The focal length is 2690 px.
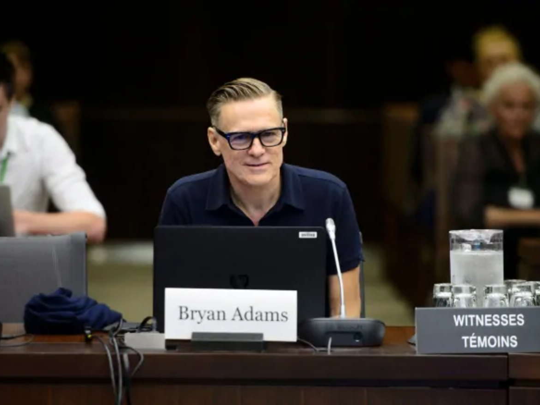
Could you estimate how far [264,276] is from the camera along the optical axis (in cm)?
625

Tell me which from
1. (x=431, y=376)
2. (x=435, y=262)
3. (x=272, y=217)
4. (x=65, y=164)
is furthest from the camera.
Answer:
(x=435, y=262)

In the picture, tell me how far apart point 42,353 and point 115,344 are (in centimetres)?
20

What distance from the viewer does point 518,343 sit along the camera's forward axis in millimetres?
5734

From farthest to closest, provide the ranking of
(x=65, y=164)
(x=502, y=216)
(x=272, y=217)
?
(x=502, y=216) → (x=65, y=164) → (x=272, y=217)

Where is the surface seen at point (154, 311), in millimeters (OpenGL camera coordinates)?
(-269, -254, -6244)

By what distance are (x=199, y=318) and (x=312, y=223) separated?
4.76 feet

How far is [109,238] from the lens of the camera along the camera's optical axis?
21398 mm

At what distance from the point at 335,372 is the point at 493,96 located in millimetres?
6806

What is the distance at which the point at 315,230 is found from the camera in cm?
625

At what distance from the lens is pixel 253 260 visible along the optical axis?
20.4 ft

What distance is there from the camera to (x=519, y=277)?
38.5 ft

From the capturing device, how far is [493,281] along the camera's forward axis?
6.31m

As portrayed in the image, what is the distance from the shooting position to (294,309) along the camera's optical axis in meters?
5.90

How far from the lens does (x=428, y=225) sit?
1493cm

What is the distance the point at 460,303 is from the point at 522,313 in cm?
47

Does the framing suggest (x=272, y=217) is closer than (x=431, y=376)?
No

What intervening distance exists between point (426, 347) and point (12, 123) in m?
4.67

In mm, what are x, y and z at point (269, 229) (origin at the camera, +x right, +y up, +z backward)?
(-2, -62, -6235)

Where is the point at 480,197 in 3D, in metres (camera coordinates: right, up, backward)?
(0.95, 0.02, -12.11)

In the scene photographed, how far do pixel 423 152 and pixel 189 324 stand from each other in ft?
35.9

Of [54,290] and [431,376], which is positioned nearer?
[431,376]

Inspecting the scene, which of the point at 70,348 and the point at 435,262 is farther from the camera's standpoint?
the point at 435,262
